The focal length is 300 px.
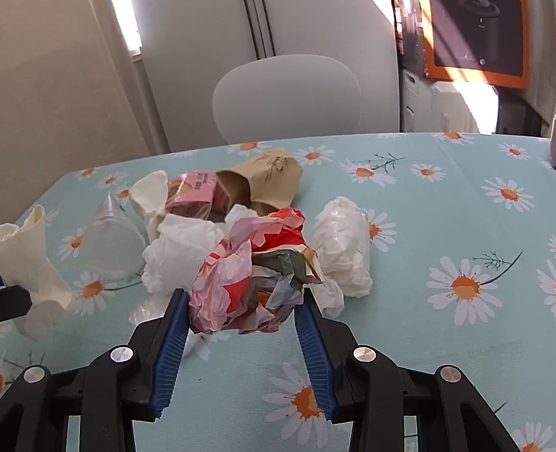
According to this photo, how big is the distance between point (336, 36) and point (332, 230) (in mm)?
1019

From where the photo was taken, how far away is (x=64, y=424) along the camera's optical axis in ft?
0.182

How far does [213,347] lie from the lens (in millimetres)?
182

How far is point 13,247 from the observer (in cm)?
11.3

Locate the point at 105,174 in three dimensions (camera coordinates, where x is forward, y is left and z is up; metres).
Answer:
(0.446, 0.286, 0.088)

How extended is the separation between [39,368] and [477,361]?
0.212 m

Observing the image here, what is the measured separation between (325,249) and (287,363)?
0.073 m

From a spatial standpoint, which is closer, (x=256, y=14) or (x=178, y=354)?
(x=178, y=354)

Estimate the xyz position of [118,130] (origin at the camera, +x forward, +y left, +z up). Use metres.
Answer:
(0.681, 0.406, 0.251)

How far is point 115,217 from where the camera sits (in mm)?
220

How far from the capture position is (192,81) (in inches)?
42.19

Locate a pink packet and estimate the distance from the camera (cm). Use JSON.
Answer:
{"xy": [191, 191], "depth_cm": 24.3}

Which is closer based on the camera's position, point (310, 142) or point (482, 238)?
point (482, 238)

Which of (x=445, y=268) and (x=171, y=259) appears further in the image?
(x=445, y=268)

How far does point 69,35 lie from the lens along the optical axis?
0.471m

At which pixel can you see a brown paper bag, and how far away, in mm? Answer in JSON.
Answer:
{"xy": [265, 179], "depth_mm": 263}

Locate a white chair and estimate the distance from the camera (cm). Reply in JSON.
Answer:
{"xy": [286, 99], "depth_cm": 74.9}

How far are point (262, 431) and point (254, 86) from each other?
77.7cm

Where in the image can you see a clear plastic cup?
(113, 245)

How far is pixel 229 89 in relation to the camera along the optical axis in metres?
0.751

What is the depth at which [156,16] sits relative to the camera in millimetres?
899
